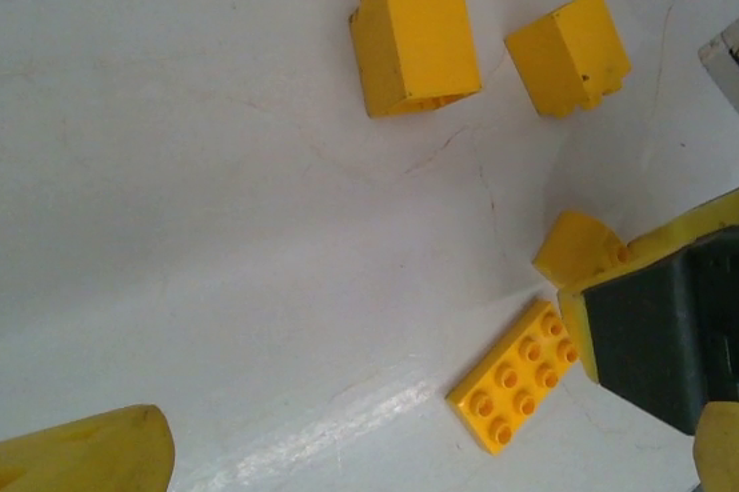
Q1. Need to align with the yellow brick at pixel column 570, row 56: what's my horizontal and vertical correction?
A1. Move 57 millimeters right and 46 millimeters up.

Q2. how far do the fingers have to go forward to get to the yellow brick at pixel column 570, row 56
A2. The yellow brick at pixel column 570, row 56 is 153 millimeters ahead.

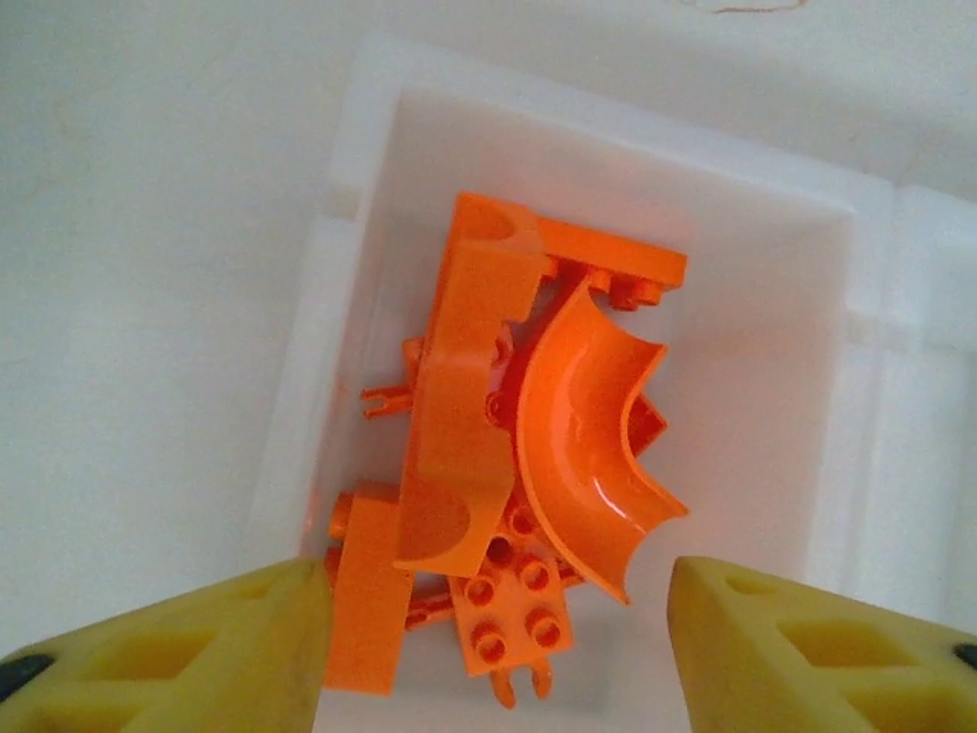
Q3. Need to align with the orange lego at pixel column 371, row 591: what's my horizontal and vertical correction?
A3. Move 31 millimeters left and 42 millimeters down.

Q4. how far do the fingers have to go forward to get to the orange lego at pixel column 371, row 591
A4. The orange lego at pixel column 371, row 591 is 39 millimeters ahead.

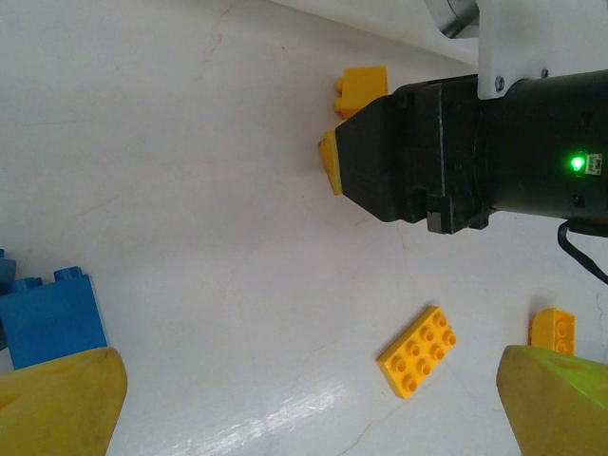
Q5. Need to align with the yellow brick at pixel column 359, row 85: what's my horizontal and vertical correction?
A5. Move 34 millimeters right and 49 millimeters up.

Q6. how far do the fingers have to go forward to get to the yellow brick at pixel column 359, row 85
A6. The yellow brick at pixel column 359, row 85 is 201 millimeters ahead.

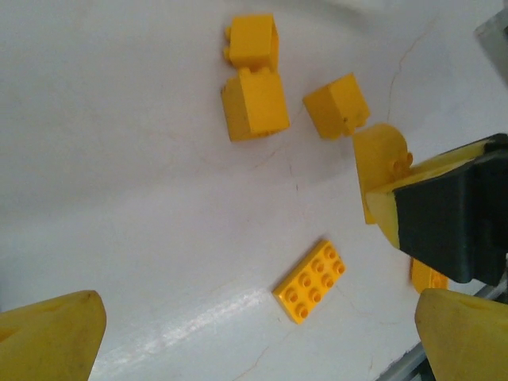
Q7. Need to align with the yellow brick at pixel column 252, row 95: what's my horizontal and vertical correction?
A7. Move 4 millimeters left and 40 millimeters up.

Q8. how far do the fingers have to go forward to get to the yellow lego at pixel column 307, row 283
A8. The yellow lego at pixel column 307, row 283 is 117 millimeters ahead.

